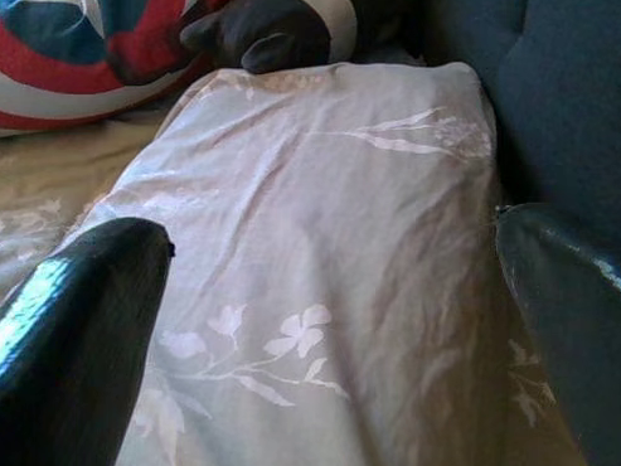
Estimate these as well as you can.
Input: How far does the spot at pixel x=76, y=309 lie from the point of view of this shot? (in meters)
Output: 0.068
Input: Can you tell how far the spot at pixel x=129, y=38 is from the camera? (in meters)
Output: 0.634
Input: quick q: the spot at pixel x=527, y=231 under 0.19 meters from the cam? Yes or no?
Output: yes
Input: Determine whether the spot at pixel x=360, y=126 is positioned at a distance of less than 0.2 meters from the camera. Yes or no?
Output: no
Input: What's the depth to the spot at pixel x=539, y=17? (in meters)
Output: 0.406
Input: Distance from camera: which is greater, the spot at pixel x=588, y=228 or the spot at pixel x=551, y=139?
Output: spot at pixel x=551, y=139
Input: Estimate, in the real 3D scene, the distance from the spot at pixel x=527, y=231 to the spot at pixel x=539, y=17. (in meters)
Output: 0.394
